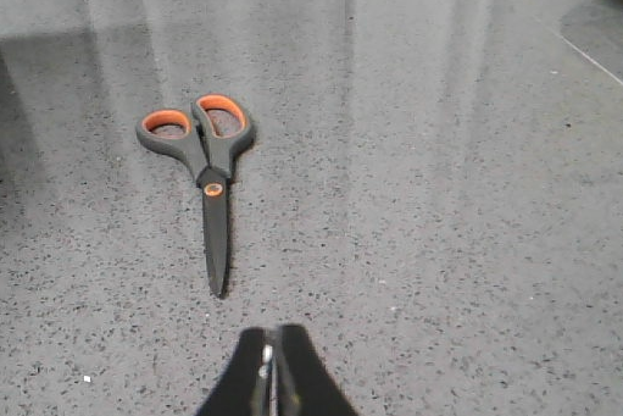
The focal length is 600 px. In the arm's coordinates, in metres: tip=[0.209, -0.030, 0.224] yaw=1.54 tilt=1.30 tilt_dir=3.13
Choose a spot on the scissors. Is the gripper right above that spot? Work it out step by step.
Scissors: pixel (209, 151)
Where the gripper would land: below the picture
Error right in the picture ≈ -0.046 m
Error up in the picture ≈ 0.258 m
Picture right, in the arm's axes = (cos(yaw), sin(yaw)) = (cos(1.54), sin(1.54)) = (0.031, 1.000)
Picture up, in the arm's axes = (-sin(yaw), cos(yaw)) = (-1.000, 0.031)
Move = error right × picture right + error up × picture up = -0.046 × (0.031, 1.000) + 0.258 × (-1.000, 0.031) = (-0.259, -0.038) m
Goal = tip + move = (0.209, -0.030) + (-0.259, -0.038) = (-0.050, -0.068) m
Length of the move = √((-0.259)² + (-0.038)²) = 0.262 m
Lined up (within 0.02 m)? 0.262 ≥ 0.02, so no
